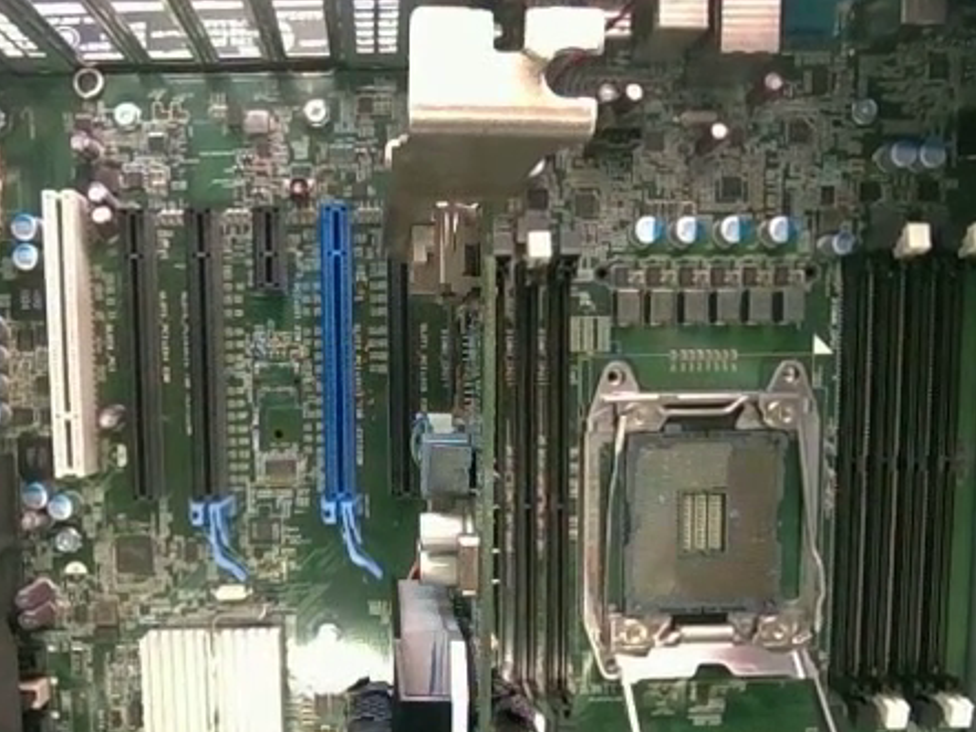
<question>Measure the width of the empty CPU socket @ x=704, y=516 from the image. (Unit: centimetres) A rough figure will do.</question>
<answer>Probably around 5 centimetres.</answer>
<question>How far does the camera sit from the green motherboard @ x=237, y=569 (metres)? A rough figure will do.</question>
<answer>Somewhere near 0.27 metres.</answer>
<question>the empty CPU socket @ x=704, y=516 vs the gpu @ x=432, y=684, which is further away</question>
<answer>The empty CPU socket, by depth.</answer>
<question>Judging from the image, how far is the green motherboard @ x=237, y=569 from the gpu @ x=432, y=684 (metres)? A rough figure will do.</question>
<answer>Estimated: 0.14 metres.</answer>
